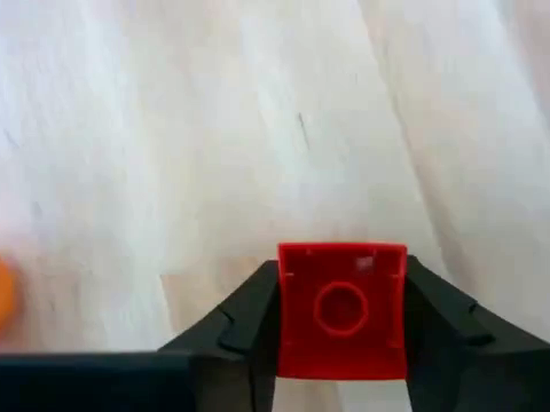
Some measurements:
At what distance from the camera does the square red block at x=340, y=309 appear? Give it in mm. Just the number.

91

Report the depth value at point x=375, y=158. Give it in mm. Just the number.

118

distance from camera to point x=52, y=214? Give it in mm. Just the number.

123

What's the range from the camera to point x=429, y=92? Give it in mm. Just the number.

120

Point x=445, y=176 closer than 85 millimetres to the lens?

Nope.

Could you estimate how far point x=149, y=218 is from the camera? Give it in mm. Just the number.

121

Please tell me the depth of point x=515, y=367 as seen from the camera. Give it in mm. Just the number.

46

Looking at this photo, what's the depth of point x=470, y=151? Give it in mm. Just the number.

116

